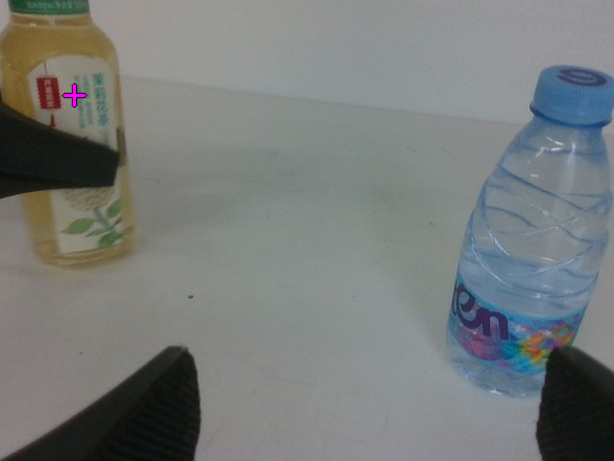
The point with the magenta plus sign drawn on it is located twenty-six centimetres from the end effector's fingertips.
